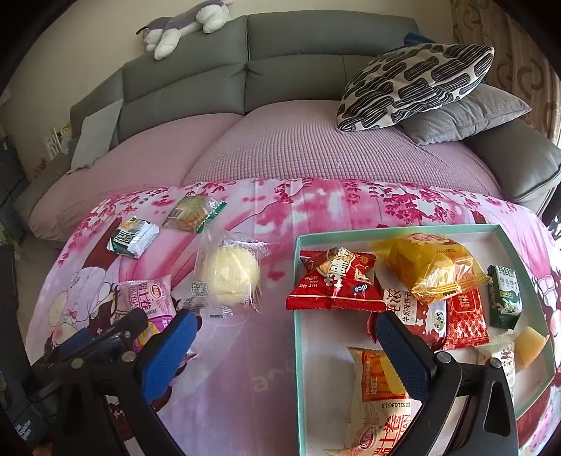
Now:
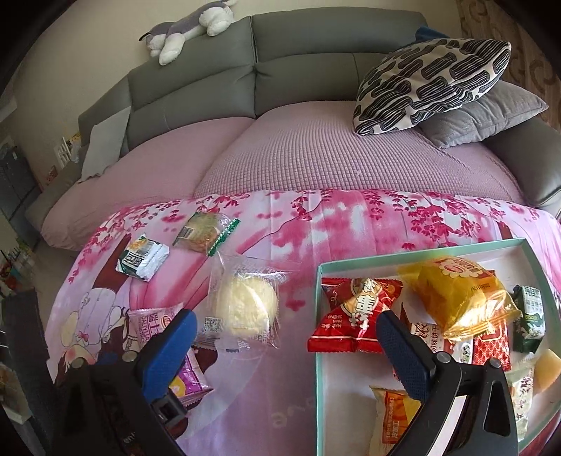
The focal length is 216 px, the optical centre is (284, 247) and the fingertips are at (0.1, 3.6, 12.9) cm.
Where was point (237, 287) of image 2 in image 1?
[222, 253]
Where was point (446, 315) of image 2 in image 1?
[415, 279]
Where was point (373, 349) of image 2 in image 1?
[347, 306]
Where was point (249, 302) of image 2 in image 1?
[233, 267]
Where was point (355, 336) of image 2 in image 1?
[330, 295]
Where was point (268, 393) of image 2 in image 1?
[250, 358]
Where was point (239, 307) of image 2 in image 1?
[224, 271]
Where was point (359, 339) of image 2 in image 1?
[334, 297]
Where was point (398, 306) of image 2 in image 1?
[372, 274]
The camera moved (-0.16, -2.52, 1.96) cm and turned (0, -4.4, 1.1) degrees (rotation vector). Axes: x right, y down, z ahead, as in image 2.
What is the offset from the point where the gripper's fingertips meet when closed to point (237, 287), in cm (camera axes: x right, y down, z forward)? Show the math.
Match in image 1: (222, 253)
Lens distortion: small
With the camera's turn undone = (222, 253) rotated by (0, 4.4, -1.1) degrees = (240, 254)
Shift in y = 254 − 287 = -33 px
Pixels from centre = 254 − 247 = 7 px
Depth = (focal length × move down − pixels from centre × move ahead) / shift = (216 × (-2.52) − 7 × 1.96) / (-33) = (-544.32 − 13.72) / (-33) = -558.04 / (-33) = 16.9 cm
Right of the camera = (x − centre x) × depth / focal length = (237 − 284) × 16.9 / 216 = -3.7 cm
Down from the camera = (y − centre y) × depth / focal length = (287 − 247) × 16.9 / 216 = 3.1 cm
From the fingertips = (right, down, depth) − fingertips = (-3.7, 3.1, 16.9) − (0.1, 3.6, 12.9) = (-3.8, -0.5, 4.0) cm
Between the fingers? no
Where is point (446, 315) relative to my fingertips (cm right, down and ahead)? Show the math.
Match in image 1: (415, 279)
Lens distortion: too large to triangulate
Depth by eye ≈ 11.0 cm
Right of the camera ≈ 10.9 cm
Down from the camera ≈ 4.6 cm
From the fingertips = (right, down, depth) − fingertips = (10.9, 4.6, 11.0) − (0.1, 3.6, 12.9) = (10.8, 1.0, -1.9) cm
Between the fingers? no
